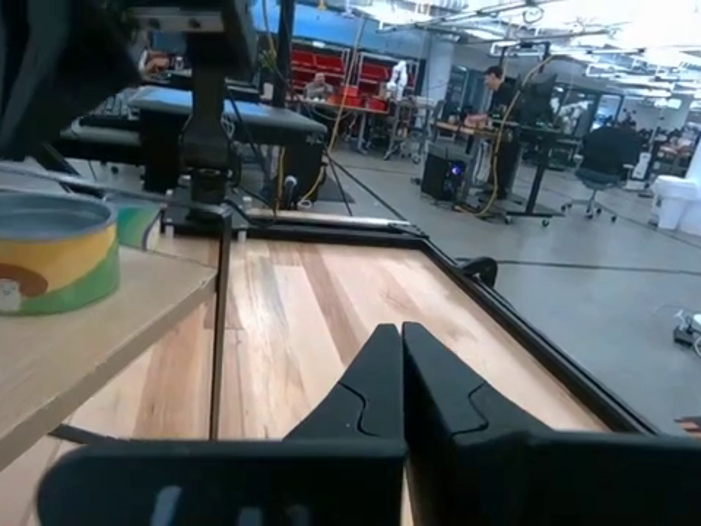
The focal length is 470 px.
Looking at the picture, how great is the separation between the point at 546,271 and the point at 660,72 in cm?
307.7

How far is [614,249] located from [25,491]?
212.79 inches

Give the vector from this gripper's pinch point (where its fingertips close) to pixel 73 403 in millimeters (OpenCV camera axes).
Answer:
(-103, 28, 47)

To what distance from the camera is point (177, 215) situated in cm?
75.1

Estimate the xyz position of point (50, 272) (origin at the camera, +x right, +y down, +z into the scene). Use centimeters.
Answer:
(-11.8, 0.4, 18.4)

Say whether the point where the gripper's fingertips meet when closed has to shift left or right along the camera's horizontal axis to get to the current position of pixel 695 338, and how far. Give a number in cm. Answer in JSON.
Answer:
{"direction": "right", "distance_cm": 213.6}

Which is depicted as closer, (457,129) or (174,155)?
(174,155)

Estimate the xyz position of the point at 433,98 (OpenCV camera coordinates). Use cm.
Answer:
(98.6, -196.2, 565.7)

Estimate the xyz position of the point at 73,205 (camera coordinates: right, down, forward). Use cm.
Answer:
(-12.9, -2.7, 21.9)

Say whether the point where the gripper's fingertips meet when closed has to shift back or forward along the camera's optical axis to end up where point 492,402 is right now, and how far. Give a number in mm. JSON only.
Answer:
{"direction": "back", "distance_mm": 41}

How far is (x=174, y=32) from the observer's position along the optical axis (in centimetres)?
23.4

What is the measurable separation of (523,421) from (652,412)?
8.275ft

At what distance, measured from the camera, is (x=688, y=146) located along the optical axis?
5.19m

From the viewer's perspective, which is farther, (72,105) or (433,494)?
(72,105)

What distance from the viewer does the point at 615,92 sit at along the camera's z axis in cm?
522.5

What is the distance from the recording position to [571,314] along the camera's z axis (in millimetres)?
3010

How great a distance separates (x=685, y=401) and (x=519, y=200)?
135.83 inches

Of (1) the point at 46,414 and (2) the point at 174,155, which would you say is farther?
(2) the point at 174,155

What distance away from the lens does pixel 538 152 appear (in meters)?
5.23

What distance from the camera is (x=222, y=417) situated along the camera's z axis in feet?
1.20

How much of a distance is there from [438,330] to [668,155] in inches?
235.59

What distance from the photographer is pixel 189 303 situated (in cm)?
22.9

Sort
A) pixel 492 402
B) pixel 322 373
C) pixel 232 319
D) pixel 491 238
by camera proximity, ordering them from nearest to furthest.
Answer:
1. pixel 492 402
2. pixel 322 373
3. pixel 232 319
4. pixel 491 238

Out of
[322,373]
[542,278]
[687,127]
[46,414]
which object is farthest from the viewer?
[687,127]

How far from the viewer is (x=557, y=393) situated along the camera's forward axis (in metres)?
0.47

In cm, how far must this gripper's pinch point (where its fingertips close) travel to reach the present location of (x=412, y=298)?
54.3

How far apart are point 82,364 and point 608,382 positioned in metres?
2.58
